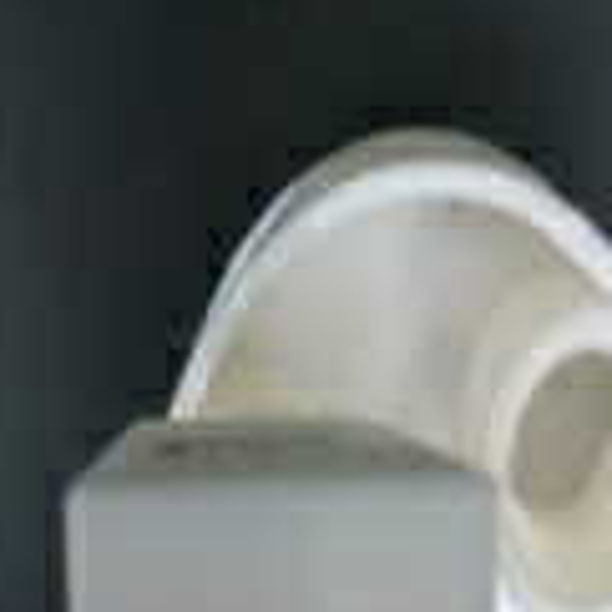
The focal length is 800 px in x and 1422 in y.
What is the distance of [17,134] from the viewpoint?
6.31 inches

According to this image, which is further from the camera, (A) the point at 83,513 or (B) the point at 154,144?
(B) the point at 154,144

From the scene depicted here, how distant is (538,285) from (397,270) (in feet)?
0.087

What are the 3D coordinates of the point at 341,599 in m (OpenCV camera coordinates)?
(0.003, 0.016, 0.075)

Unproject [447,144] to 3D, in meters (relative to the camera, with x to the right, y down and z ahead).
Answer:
(0.027, -0.017, 0.158)

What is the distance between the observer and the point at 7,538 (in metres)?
0.172

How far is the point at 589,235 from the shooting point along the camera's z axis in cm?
14.6

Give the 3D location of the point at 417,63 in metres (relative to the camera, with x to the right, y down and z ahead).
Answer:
(0.021, -0.026, 0.157)

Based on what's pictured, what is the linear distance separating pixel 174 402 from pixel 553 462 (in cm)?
7.7

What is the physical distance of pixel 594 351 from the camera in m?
0.163

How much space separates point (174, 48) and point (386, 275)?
5.0 cm

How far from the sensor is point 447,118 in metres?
0.158

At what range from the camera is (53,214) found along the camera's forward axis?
162mm

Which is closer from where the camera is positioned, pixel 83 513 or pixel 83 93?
pixel 83 513

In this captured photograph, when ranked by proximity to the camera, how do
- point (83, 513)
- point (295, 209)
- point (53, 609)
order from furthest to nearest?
point (53, 609)
point (295, 209)
point (83, 513)

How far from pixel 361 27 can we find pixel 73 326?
69mm

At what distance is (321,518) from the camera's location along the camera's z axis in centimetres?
7.5

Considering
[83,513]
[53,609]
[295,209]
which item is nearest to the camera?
[83,513]

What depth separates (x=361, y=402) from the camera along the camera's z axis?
6.55 inches

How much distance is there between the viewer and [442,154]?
0.156 m

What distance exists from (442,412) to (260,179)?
45 millimetres

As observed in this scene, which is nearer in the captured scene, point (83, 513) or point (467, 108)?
point (83, 513)

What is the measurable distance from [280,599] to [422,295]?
9.3cm
